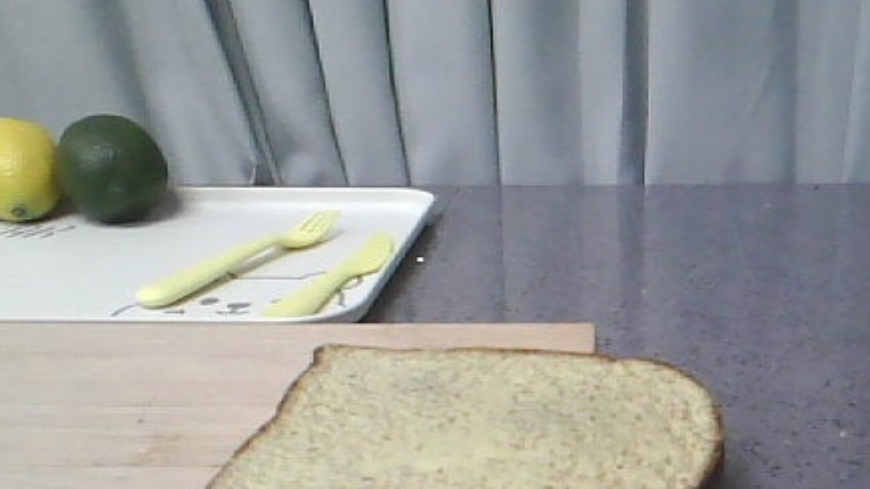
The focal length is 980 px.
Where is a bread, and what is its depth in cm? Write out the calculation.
Pixel: (463, 460)
Edges: (233, 456), (722, 463)
Size in pixels = √((722 - 233)² + (463 - 456)²) = 489 px
Actual size ≈ 14.1 cm
Depth = focal length · actual size / size in pixels = 980 · 14.1 / 489 = 28.3 cm
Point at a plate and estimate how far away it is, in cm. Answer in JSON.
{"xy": [64, 266], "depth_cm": 56.5}
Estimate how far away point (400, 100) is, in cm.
75.7
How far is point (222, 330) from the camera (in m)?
0.427
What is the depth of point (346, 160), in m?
0.770
